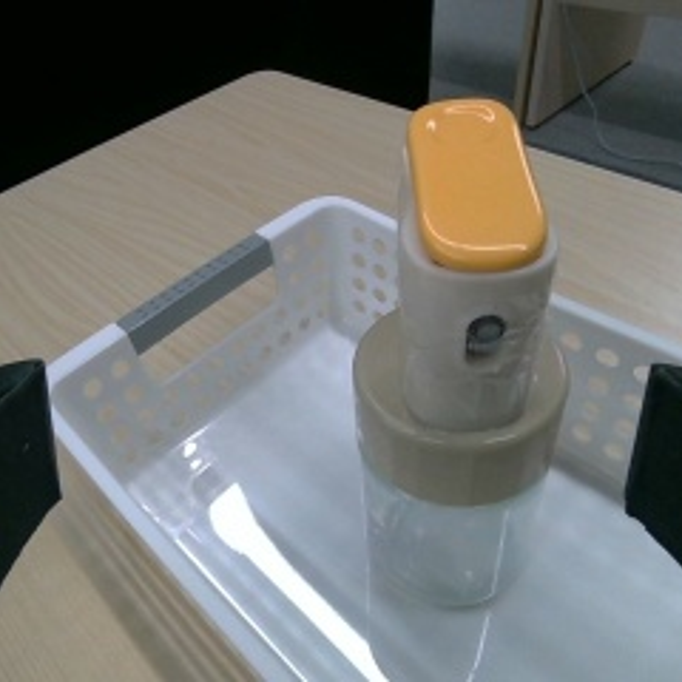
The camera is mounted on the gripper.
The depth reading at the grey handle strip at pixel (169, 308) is 26 cm.
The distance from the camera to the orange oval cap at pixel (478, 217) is 13 cm.
